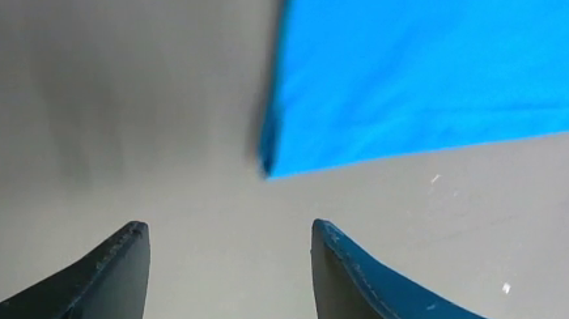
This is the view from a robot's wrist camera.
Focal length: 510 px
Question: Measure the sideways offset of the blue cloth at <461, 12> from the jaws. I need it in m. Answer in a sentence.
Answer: The arm's lateral step to align the jaws with the blue cloth at <461, 12> is 0.083 m right.

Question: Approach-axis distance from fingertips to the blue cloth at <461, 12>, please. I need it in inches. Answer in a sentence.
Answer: The forward offset of the blue cloth at <461, 12> from the gripper's fingertips along the approach axis is 3.1 in.

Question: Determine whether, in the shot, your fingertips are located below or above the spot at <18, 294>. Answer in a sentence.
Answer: In the shot, the fingertips are above the spot at <18, 294>.

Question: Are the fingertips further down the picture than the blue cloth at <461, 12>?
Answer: Yes.

